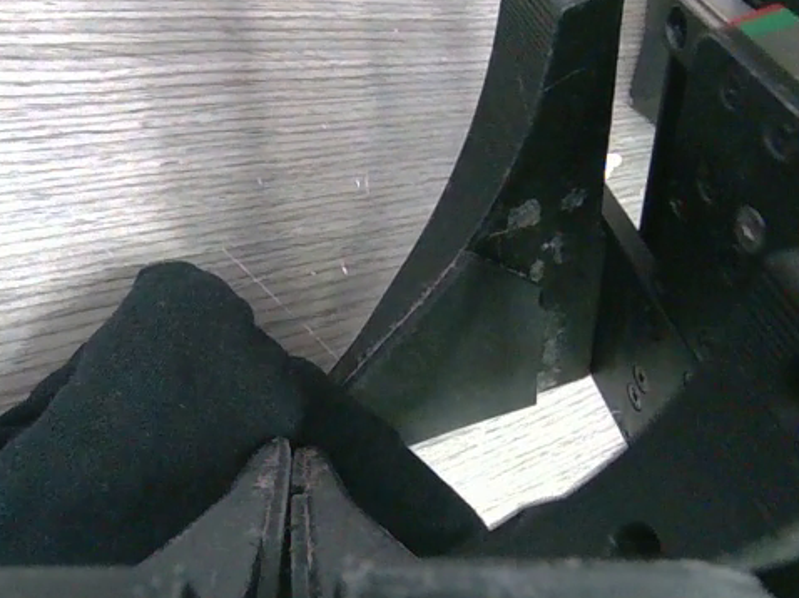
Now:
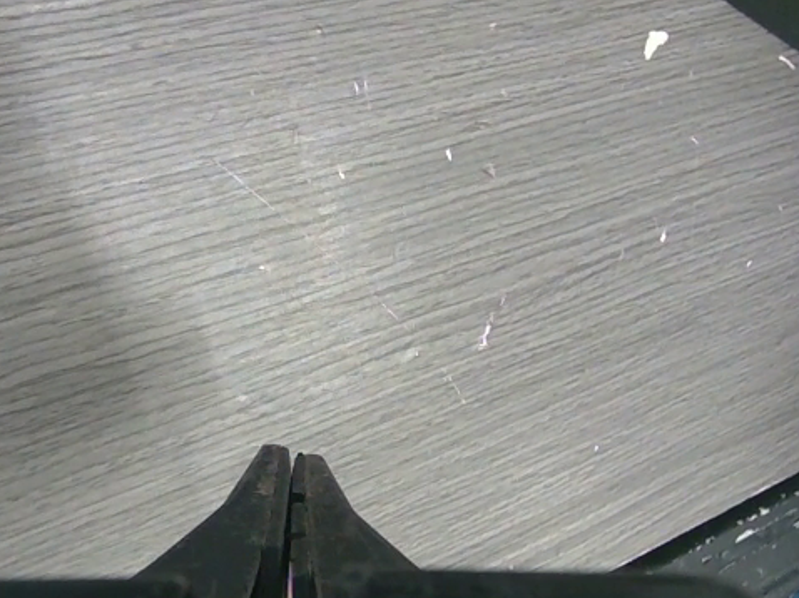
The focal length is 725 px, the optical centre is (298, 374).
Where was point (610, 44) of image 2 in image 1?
hidden
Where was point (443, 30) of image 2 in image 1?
[432, 136]
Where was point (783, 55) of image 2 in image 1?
hidden
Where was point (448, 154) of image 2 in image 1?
hidden
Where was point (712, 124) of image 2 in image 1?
hidden
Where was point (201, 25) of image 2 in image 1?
[210, 110]
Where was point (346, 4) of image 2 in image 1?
[346, 103]
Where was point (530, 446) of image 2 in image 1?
hidden
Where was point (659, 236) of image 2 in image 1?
hidden
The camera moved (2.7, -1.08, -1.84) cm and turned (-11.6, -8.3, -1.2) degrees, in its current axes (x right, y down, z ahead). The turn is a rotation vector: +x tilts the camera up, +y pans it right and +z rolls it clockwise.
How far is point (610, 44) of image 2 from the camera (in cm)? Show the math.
Same point in image 1: hidden, so can't triangulate
Estimated depth ≈ 21.8 cm
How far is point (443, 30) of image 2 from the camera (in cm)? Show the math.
Same point in image 1: (432, 136)
Lens distortion: small
With the camera's turn undone = (432, 136) rotated by (11.6, 8.3, 1.2) degrees = (571, -51)
Shift in x = 571 - 443 = 128 px
Pixels from centre = 571 - 298 = 273 px
Depth = (focal length · move right - pixels from centre · move ahead) / shift = (725 · 2.7 - 273 · (-1.84)) / 128 = (1957.5 - (-502.32)) / 128 = 2459.82 / 128 = 19.2 cm
